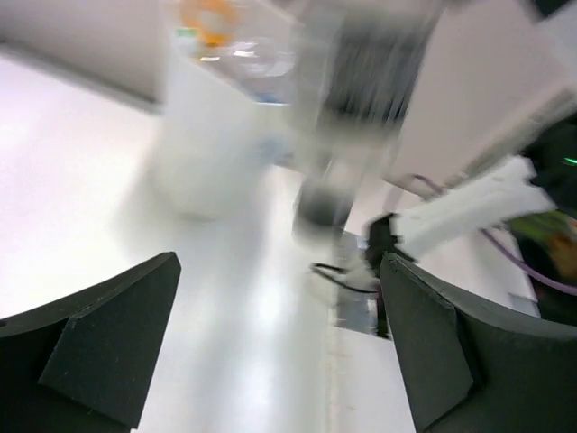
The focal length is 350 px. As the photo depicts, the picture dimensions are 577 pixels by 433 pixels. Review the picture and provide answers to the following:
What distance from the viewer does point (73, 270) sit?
1.530 feet

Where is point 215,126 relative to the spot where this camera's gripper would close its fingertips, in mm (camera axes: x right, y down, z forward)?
(-82, -124, 263)

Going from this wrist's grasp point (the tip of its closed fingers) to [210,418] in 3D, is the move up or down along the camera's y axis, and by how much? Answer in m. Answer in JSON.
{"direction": "down", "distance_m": 0.237}

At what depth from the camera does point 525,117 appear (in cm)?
71.0

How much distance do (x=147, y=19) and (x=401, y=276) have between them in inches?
26.96

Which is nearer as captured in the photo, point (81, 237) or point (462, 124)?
point (81, 237)

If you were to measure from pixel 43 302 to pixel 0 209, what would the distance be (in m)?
0.146

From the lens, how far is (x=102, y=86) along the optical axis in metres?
0.685

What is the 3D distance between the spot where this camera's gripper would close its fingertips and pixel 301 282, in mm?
478

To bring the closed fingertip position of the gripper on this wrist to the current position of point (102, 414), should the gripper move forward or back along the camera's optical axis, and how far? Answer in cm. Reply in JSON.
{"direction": "back", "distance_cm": 5.8}

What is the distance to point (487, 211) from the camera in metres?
0.452

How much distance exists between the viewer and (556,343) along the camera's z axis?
0.170 ft

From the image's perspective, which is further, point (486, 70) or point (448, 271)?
point (448, 271)

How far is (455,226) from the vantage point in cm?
48.2

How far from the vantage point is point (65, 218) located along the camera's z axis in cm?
49.7

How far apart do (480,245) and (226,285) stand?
27.52 inches

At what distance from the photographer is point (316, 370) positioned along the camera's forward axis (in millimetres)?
542

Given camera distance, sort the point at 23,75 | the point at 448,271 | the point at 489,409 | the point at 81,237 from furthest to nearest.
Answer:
the point at 448,271
the point at 23,75
the point at 81,237
the point at 489,409

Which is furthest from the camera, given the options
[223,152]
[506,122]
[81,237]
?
[506,122]

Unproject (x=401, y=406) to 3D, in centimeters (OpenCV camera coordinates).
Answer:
(17.8, 30.6, 56.7)

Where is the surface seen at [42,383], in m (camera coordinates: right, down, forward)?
(-0.050, 0.033, 0.070)

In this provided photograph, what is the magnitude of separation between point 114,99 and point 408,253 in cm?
59.0

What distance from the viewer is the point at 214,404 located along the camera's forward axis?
45.6cm

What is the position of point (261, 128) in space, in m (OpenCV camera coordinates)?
(-0.034, -0.101, 0.406)

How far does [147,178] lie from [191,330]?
26.6 cm

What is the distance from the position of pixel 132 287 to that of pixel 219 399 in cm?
41.7
